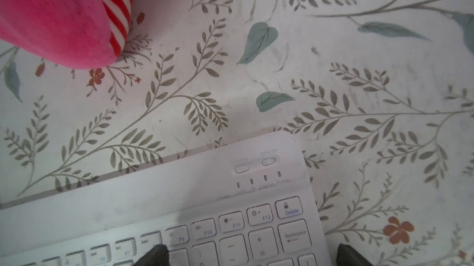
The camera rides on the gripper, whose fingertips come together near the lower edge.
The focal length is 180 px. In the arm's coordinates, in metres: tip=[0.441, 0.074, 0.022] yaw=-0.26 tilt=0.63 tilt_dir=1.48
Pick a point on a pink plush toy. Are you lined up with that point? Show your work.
Pink plush toy: at (75, 31)
Spot straight below the gripper: (255, 250)
Gap right in the picture ≈ -0.087 m
Gap up in the picture ≈ 0.106 m
Picture right, in the arm's axes = (cos(yaw), sin(yaw)) = (cos(-0.26), sin(-0.26)) = (0.966, -0.257)
Picture up, in the arm's axes = (-sin(yaw), cos(yaw)) = (0.257, 0.966)
Move = gap right × picture right + gap up × picture up = -0.087 × (0.966, -0.257) + 0.106 × (0.257, 0.966) = (-0.057, 0.125) m
New position = tip + move = (0.441, 0.074) + (-0.057, 0.125) = (0.384, 0.199) m
Distance to move = √((-0.057)² + 0.125²) = 0.137 m
Lined up (within 0.02 m)? 0.137 ≥ 0.02, so no
